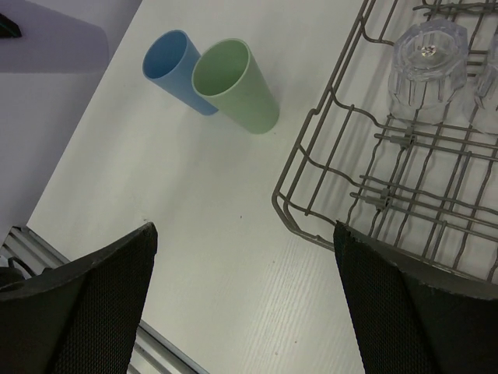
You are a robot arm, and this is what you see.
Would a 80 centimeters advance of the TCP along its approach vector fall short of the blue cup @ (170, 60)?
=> no
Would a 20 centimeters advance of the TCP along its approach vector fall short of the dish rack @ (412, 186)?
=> no
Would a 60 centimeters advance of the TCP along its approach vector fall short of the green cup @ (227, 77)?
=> no
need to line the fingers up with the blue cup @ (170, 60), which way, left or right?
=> My answer: left.
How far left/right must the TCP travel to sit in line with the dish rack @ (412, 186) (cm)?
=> Around 19.4 centimeters to the right.
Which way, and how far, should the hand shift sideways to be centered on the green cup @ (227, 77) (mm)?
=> That's 25 millimeters to the left.
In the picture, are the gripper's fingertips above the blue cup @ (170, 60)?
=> No.
